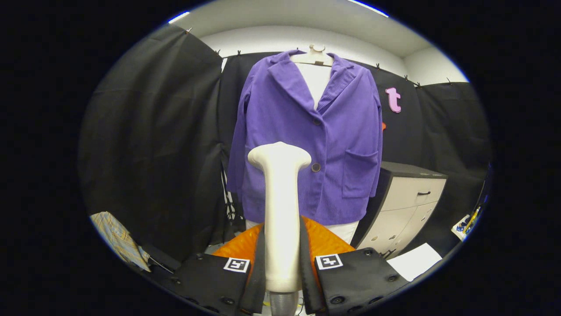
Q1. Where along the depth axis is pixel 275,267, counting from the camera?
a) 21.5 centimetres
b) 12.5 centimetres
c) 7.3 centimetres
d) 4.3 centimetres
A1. c) 7.3 centimetres

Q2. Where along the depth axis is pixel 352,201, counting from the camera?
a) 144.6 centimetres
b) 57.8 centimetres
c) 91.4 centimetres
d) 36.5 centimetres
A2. d) 36.5 centimetres

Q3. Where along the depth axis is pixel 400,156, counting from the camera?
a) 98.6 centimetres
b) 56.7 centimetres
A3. a) 98.6 centimetres

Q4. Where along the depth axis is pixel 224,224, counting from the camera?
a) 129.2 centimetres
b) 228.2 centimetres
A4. a) 129.2 centimetres

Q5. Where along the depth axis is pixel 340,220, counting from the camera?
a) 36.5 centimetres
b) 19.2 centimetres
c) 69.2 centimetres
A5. a) 36.5 centimetres

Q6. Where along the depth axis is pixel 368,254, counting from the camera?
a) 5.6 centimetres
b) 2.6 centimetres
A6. a) 5.6 centimetres

